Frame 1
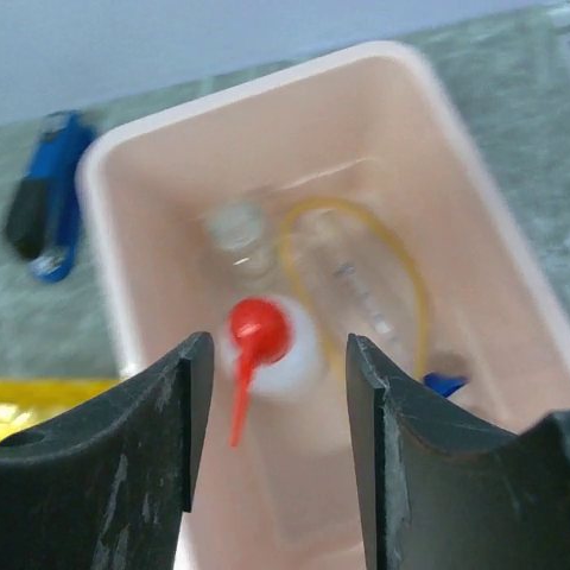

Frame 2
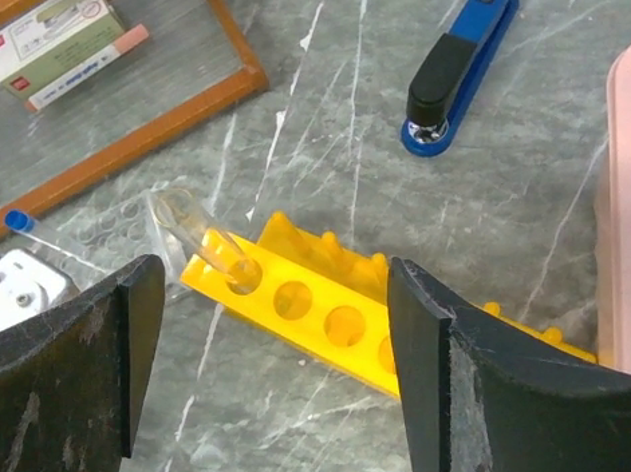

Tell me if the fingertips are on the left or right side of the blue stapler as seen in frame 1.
right
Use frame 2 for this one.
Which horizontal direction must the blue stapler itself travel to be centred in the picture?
left
